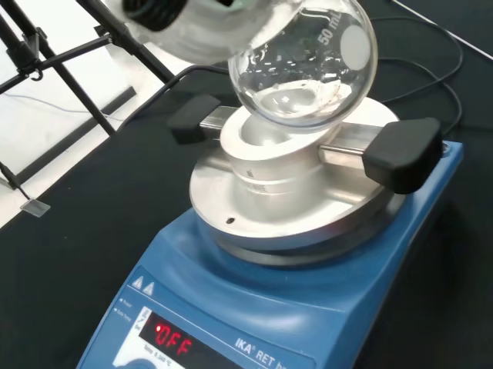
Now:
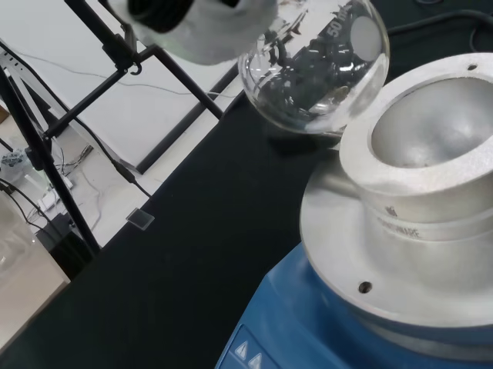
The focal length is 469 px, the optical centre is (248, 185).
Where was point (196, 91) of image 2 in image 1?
[91, 106]
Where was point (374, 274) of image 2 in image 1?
[237, 214]
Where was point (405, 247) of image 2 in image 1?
[257, 197]
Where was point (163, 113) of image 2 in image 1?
[45, 128]
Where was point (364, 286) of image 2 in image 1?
[230, 220]
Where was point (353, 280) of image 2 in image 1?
[224, 217]
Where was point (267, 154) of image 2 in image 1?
[161, 157]
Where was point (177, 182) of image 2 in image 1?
[75, 178]
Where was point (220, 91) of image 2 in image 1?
[109, 113]
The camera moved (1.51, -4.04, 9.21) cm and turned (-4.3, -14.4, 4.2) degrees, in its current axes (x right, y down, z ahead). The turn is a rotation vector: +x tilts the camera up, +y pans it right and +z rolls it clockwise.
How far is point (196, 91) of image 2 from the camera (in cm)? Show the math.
Same point in image 1: (91, 106)
Lens distortion: small
Corrected for the turn = (91, 106) rotated by (4.3, 14.4, -4.2) degrees = (207, 81)
Disparity in x = 207 − 196 = 11 px
Pixels from centre = 207 − 248 = -41 px
Depth = (focal length × move right − pixels from centre × move ahead) ÷ disparity = (469 × 1.51 − (-41) × 9.21) ÷ 11 = (708.19 − (-377.61)) ÷ 11 = 1085.8 ÷ 11 = 98.7 cm
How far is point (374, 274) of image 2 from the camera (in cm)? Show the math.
Same point in image 1: (237, 214)
Lens distortion: small
Corrected for the turn = (237, 214) rotated by (4.3, 14.4, -4.2) degrees = (358, 175)
Disparity in y = 175 − 274 = -99 px
Pixels from centre = 175 − 185 = -10 px
Depth = (focal length × move down − pixels from centre × move ahead) ÷ disparity = (469 × (-4.04) − (-10) × 9.21) ÷ (-99) = (-1894.76 − (-92.1)) ÷ (-99) = -1802.66 ÷ (-99) = 18.2 cm
